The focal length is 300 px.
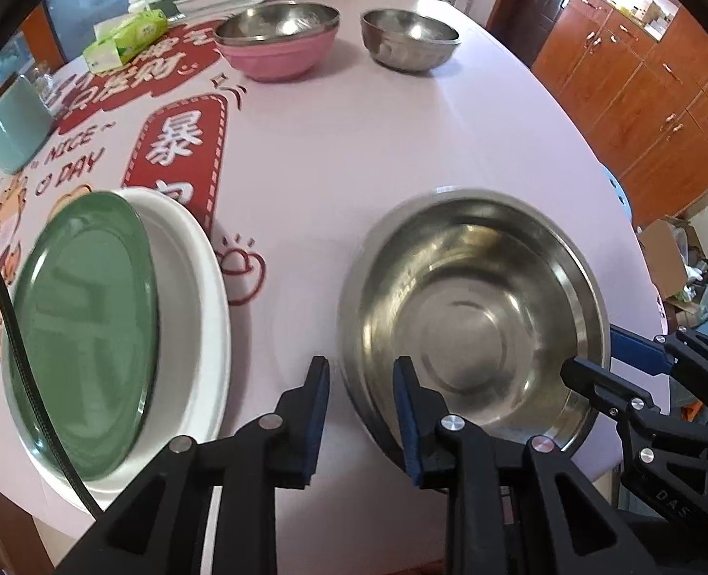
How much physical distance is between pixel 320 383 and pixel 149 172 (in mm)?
222

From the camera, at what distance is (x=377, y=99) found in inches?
9.51

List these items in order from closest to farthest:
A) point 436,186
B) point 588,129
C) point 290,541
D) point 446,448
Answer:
point 446,448 → point 290,541 → point 436,186 → point 588,129

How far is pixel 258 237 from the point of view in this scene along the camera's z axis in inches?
7.10

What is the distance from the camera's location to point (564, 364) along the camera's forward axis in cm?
12.2

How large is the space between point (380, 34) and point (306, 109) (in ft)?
0.370

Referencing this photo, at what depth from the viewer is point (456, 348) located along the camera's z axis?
0.163 meters

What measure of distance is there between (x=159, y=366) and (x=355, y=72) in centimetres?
31.7

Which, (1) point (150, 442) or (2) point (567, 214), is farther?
(2) point (567, 214)

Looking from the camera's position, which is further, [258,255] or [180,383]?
[258,255]

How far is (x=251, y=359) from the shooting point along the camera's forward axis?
0.508 feet

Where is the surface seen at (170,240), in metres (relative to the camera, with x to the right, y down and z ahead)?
(-0.113, -0.029, 0.158)

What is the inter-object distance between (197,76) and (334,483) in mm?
400

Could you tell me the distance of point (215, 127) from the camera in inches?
8.39

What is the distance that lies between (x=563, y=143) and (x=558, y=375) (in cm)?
28.7

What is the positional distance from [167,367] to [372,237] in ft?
0.446

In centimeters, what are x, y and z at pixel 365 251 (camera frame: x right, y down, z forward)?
(0.5, -1.6, 12.9)

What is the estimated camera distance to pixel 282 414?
0.085m

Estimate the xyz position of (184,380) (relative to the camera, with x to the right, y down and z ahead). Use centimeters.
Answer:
(-9.5, 5.2, 14.4)

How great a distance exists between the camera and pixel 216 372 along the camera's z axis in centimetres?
13.4

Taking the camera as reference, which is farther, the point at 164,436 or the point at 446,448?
the point at 164,436

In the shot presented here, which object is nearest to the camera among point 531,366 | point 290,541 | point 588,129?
point 290,541

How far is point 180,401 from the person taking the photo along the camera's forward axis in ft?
0.460
